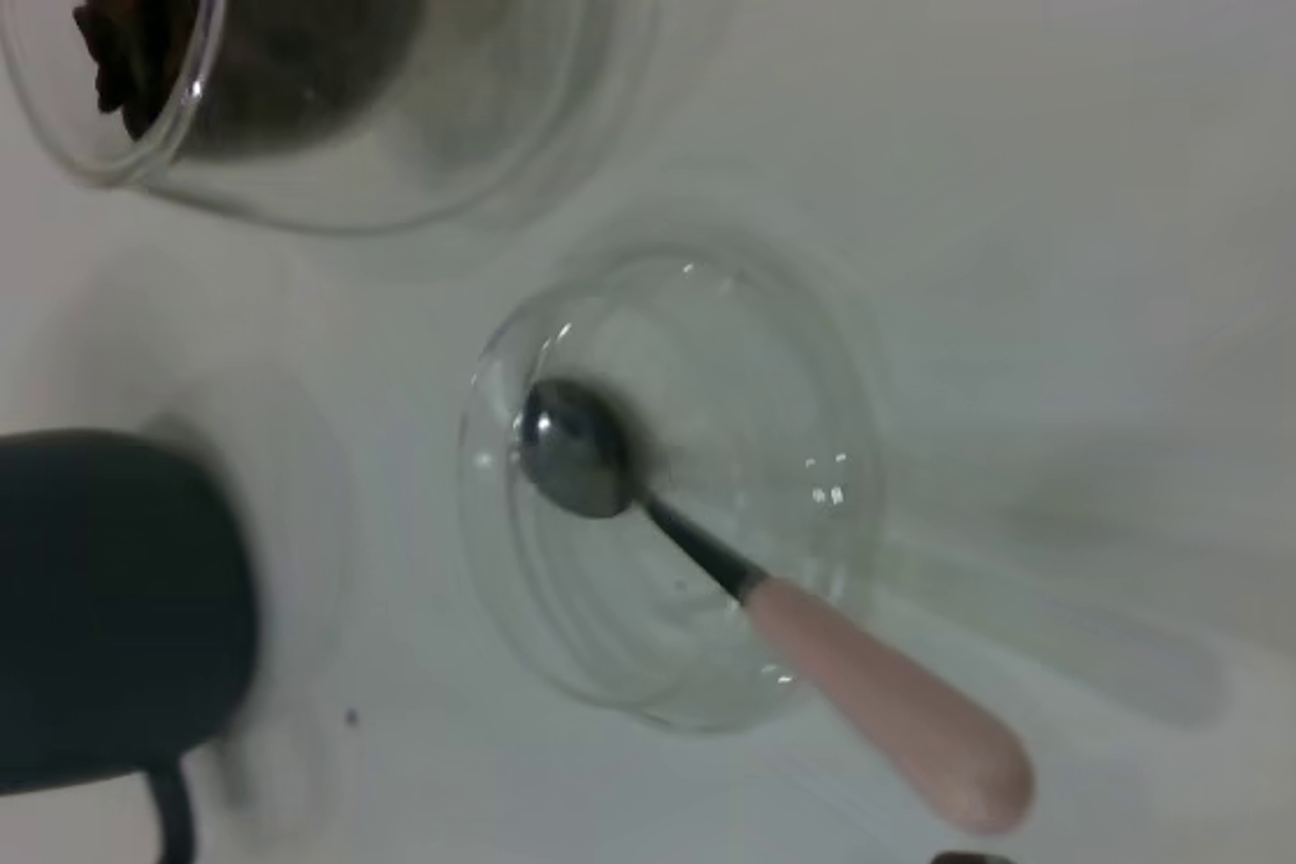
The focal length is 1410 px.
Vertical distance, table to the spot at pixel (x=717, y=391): 0 mm
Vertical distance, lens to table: 192 mm
